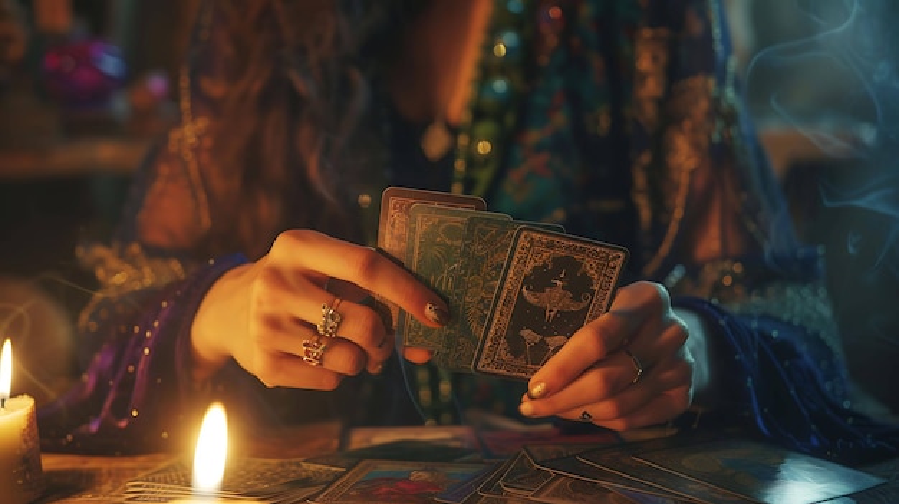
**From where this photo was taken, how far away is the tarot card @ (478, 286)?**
0.822 meters

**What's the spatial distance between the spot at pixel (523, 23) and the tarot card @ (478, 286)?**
0.467 meters

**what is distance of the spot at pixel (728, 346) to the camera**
0.961 meters

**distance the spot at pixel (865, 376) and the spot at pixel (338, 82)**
0.480 meters

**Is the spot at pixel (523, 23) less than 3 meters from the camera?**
yep

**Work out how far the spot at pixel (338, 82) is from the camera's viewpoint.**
1.139 meters

